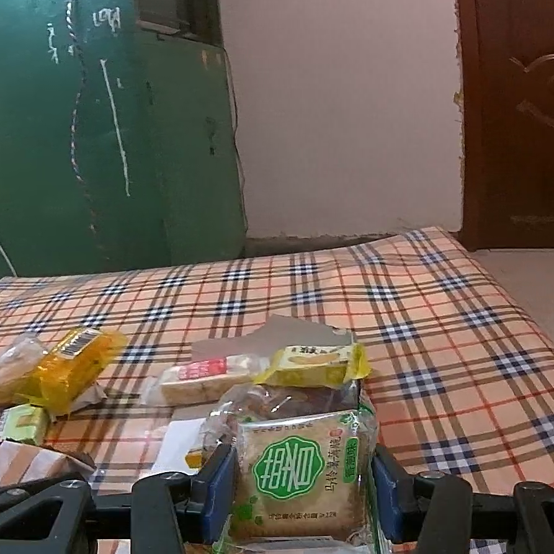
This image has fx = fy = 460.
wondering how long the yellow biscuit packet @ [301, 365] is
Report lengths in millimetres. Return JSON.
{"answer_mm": 80}
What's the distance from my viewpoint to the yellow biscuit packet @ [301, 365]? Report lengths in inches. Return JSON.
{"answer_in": 14}
